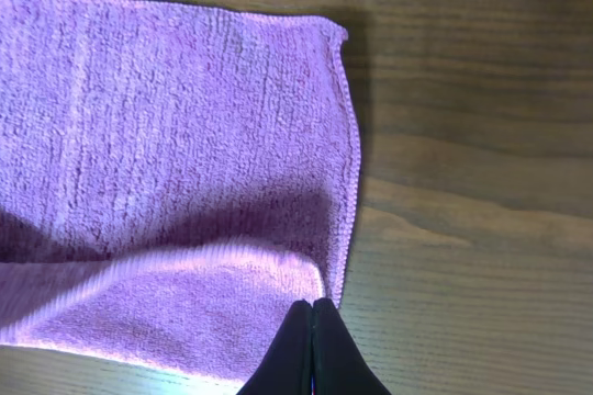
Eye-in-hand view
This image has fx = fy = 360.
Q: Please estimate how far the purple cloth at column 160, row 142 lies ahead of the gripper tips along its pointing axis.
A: roughly 11.2 centimeters
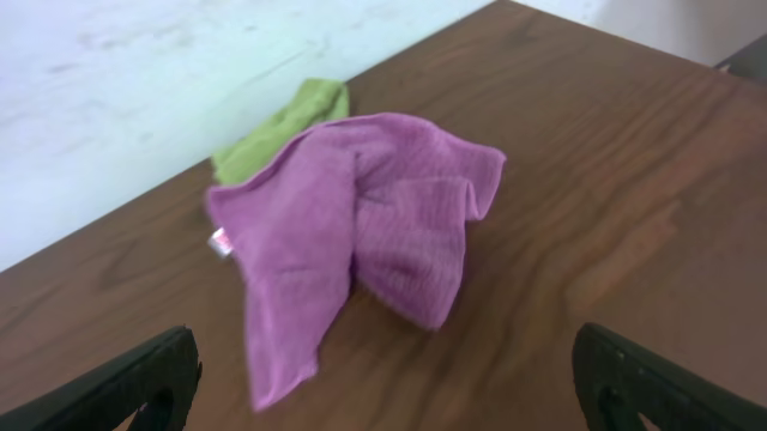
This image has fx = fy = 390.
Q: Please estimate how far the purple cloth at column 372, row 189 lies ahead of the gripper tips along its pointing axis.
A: roughly 22.6 centimeters
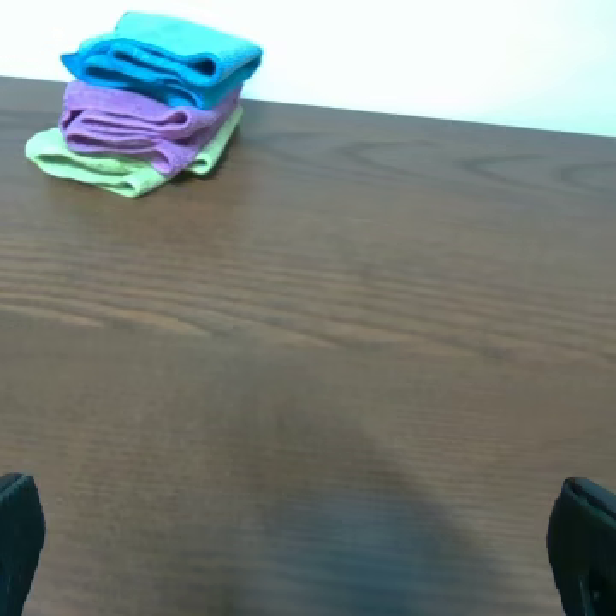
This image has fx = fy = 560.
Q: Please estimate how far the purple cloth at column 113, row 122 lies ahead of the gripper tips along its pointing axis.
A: roughly 35.8 centimeters
